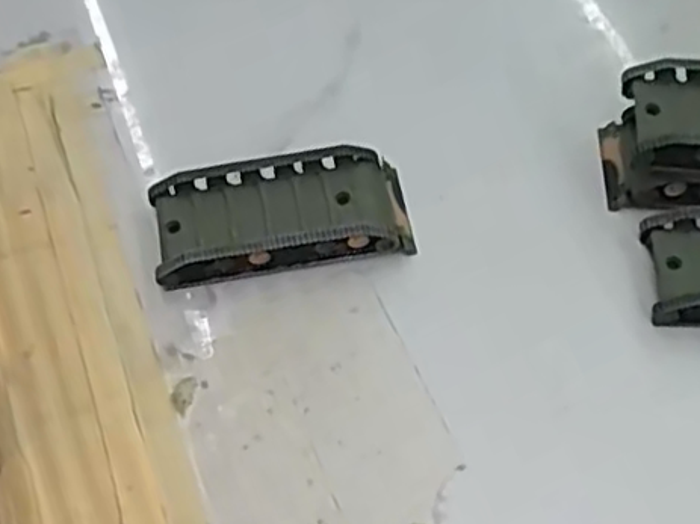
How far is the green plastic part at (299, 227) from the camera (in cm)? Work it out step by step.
Opposite edges: (158, 232), (403, 195)
Actual size ≈ 9.6 cm
Size in pixels = √((403 - 158)² + (232 - 195)²) = 248 px
Focal length ≈ 870 px
Depth = focal length · actual size / size in pixels = 870 · 9.6 / 248 = 33.7 cm
